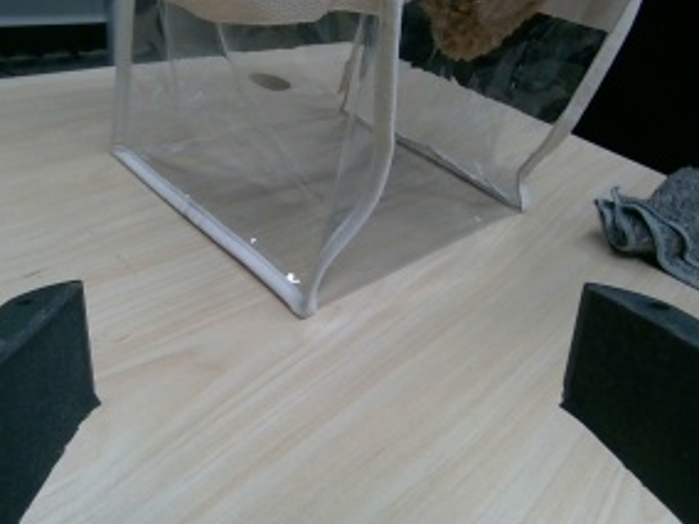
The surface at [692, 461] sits 3 in from the camera.
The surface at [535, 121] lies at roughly 17 in from the camera.
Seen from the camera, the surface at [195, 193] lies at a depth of 14 in.
